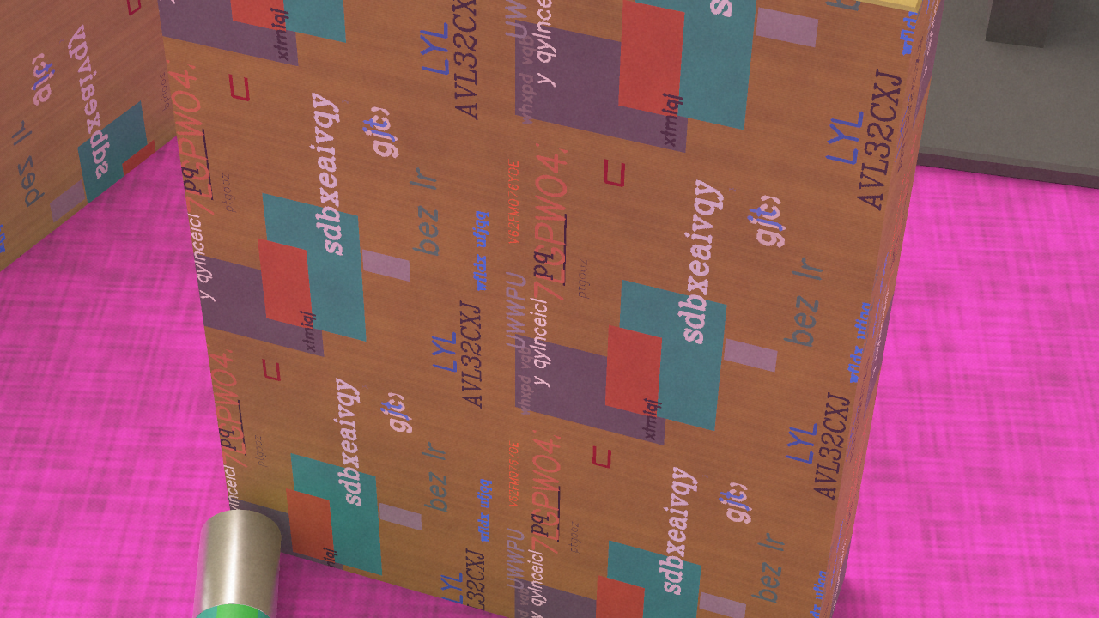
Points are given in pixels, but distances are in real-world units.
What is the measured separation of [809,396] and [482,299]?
0.307 feet

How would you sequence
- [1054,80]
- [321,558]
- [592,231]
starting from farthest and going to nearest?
[1054,80], [321,558], [592,231]

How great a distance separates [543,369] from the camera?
0.564 metres

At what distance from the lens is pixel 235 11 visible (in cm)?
51.6

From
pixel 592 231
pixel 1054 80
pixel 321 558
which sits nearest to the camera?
pixel 592 231

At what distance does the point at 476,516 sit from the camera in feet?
2.021

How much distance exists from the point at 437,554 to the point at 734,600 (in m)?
0.098

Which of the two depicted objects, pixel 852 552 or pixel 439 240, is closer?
pixel 439 240

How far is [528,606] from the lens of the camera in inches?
25.05

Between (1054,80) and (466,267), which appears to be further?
(1054,80)

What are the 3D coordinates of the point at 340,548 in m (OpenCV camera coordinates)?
(-0.068, 0.078, 0.650)

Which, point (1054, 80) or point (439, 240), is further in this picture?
point (1054, 80)

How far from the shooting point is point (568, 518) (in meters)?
0.602

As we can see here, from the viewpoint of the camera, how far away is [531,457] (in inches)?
23.22

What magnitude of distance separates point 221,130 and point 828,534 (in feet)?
0.668

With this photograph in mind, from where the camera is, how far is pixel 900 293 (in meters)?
0.762

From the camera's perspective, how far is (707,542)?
0.588 m

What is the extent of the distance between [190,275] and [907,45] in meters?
0.382

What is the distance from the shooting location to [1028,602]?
2.139 feet

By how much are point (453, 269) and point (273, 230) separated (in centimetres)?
5.5

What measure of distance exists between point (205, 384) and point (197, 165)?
0.179 metres

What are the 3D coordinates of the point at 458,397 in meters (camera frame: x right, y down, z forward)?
(-0.026, 0.026, 0.583)

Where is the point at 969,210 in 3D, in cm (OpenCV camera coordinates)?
(16.8, -3.9, 79.9)
